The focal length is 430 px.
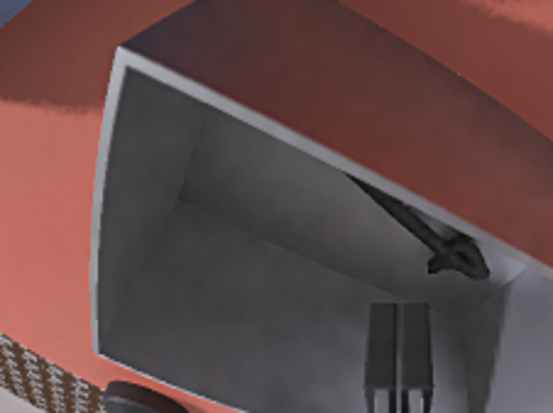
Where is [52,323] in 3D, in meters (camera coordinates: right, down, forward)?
(-0.191, 0.089, 0.314)

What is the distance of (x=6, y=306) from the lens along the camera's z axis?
32.2cm

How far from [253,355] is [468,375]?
104mm

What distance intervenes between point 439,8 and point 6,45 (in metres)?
0.180

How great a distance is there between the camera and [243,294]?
0.551ft

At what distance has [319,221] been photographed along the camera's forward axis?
0.178 metres

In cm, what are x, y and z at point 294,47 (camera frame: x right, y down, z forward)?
(0.2, -3.2, 8.4)

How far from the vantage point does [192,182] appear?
0.180 m

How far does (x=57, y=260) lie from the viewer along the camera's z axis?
0.251 meters

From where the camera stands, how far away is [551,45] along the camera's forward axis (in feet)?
0.362

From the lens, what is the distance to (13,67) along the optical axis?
0.548 ft

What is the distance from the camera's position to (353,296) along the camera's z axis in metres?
0.188
